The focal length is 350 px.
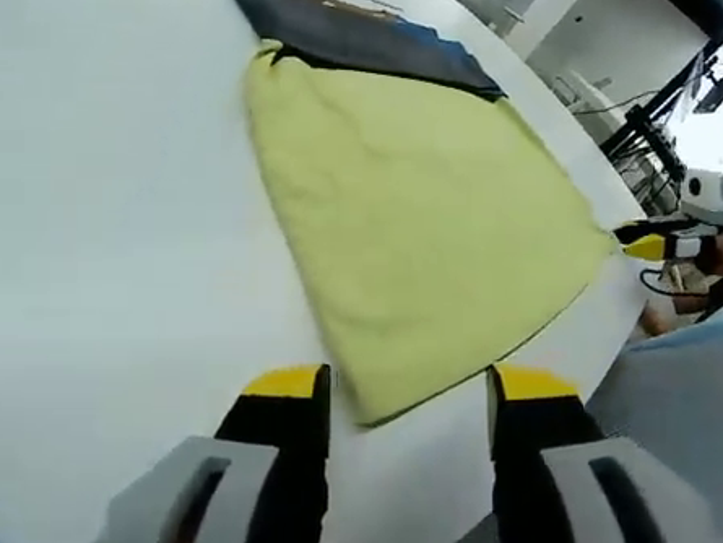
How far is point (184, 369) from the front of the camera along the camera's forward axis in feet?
0.349

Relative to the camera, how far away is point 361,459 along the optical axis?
11.8 centimetres

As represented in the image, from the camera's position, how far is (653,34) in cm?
236.4

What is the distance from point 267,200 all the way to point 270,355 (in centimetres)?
7.3

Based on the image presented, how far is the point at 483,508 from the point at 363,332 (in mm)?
101

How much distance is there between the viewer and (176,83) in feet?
0.530

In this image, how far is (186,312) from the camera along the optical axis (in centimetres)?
11.6

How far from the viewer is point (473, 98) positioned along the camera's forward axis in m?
0.343

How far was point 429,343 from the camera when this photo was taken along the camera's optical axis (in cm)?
15.7

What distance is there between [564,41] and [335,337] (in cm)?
537.0

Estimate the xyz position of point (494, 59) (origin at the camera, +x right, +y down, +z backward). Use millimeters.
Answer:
(247, -399, -523)

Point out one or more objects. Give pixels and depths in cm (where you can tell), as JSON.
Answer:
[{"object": "white table", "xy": [64, 213]}, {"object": "yellow garment", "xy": [413, 223], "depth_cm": 19.1}, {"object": "dark rectangular template", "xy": [356, 31], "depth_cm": 28.2}]

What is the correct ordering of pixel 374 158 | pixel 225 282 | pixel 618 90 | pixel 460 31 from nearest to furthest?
1. pixel 225 282
2. pixel 374 158
3. pixel 460 31
4. pixel 618 90

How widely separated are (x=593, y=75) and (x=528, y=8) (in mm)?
1397

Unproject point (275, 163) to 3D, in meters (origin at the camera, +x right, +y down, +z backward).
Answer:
(-0.045, -0.054, -0.166)

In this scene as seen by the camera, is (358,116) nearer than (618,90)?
Yes

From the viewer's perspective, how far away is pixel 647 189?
4.756 ft

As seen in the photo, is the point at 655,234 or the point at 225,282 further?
the point at 655,234
